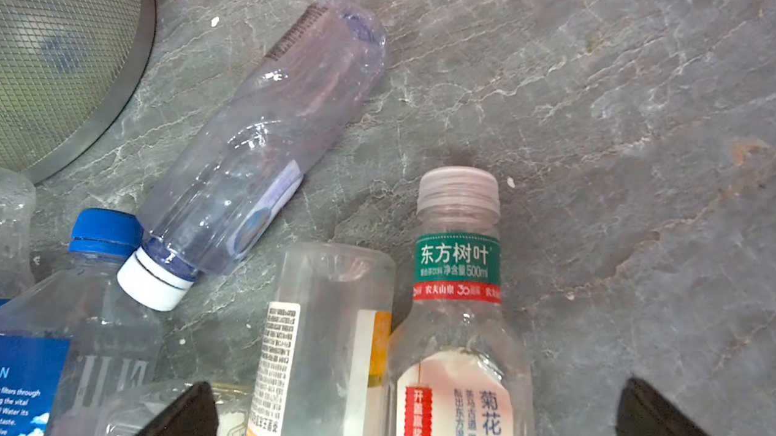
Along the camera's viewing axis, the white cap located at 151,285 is 206 mm out.
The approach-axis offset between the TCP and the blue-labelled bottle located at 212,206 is 114 mm.
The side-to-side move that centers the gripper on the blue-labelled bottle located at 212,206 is 96 mm to the left.
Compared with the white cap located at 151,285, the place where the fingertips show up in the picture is lower.
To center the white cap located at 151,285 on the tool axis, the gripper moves 127 mm to the left and 53 mm down.
